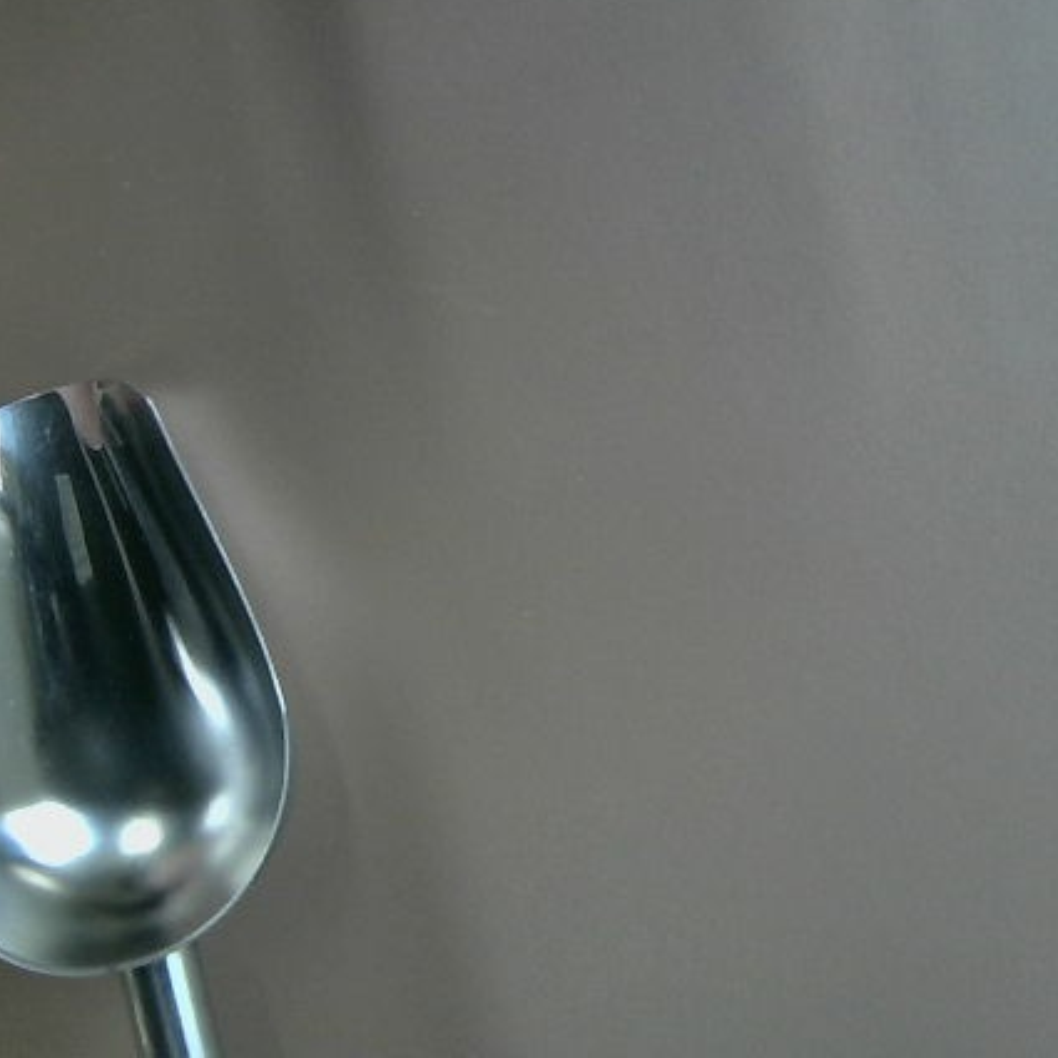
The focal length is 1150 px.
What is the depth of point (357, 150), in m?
0.316
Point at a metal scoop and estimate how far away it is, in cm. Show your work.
Location: (95, 715)
Edge pixels: (93, 384), (93, 972)
Span in pixels = 972 - 384 = 588 px
True span ≈ 14.7 cm
Distance from the camera = focal length × true span / span in pixels = 1150 × 14.7 / 588 = 28.8 cm
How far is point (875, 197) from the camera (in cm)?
31.6
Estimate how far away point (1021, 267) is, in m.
0.316
